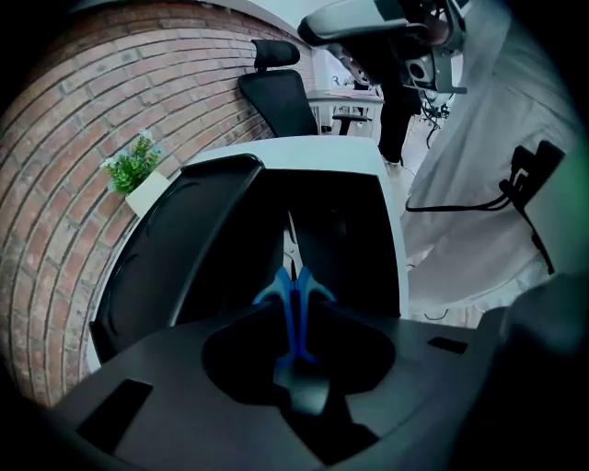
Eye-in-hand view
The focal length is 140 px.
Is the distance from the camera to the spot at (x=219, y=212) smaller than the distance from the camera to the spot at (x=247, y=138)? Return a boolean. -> True
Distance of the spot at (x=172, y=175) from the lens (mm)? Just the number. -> 381
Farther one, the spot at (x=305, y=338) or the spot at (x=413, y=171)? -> spot at (x=413, y=171)
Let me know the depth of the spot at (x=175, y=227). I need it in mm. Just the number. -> 108
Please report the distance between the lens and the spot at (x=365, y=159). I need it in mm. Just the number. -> 250
